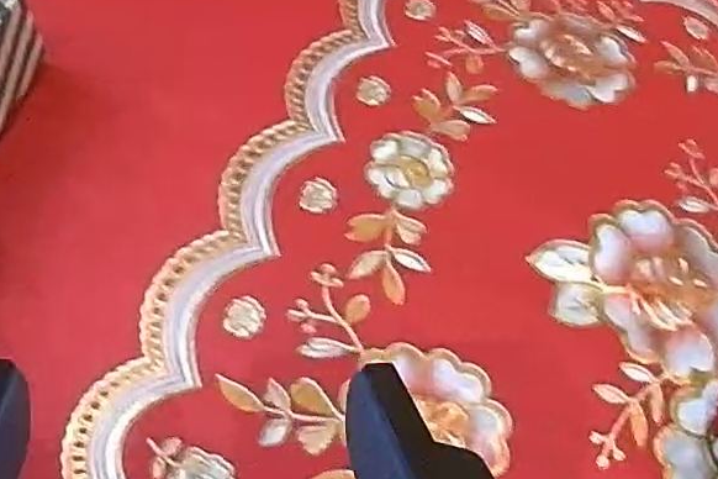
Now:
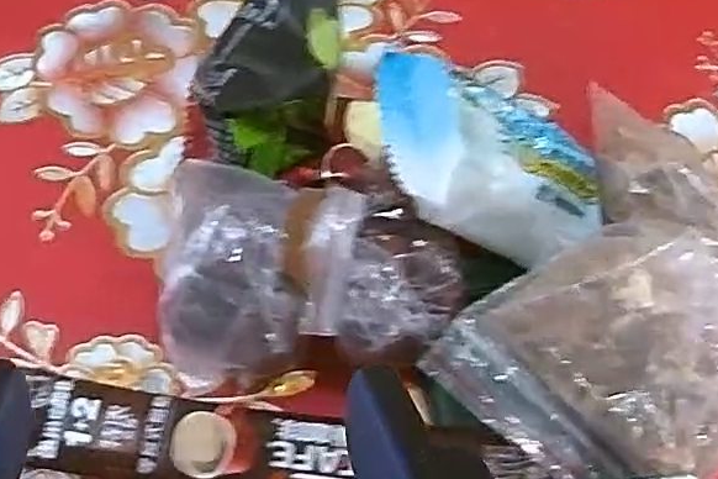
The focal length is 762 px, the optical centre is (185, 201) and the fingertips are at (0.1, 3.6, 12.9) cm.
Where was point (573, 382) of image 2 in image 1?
out of view
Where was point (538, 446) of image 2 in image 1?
out of view
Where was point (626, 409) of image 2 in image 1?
out of view
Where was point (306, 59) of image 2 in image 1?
out of view
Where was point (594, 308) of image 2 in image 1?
out of view
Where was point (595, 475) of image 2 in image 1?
out of view
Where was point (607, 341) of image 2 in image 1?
out of view
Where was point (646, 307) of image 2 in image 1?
out of view
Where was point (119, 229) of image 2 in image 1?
[666, 467]
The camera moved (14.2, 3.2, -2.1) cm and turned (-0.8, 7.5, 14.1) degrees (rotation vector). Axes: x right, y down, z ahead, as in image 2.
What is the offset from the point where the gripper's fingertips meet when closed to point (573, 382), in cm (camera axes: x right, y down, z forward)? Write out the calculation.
Match in image 1: out of view, so can't triangulate
Depth by eye ≈ 14.0 cm
Right of the camera ≈ 8.0 cm
Down from the camera ≈ 3.7 cm
From the fingertips = (right, down, depth) − fingertips = (8.0, 3.7, 14.0) − (0.1, 3.6, 12.9) = (7.9, 0.1, 1.1) cm
Is that point where the fingertips would close? no
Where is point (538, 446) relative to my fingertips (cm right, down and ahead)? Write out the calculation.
Match in image 1: out of view, so can't triangulate
Depth by eye ≈ 14.4 cm
Right of the camera ≈ 7.5 cm
Down from the camera ≈ 5.2 cm
From the fingertips = (right, down, depth) − fingertips = (7.5, 5.2, 14.4) − (0.1, 3.6, 12.9) = (7.4, 1.6, 1.5) cm
Is that point where the fingertips would close? no
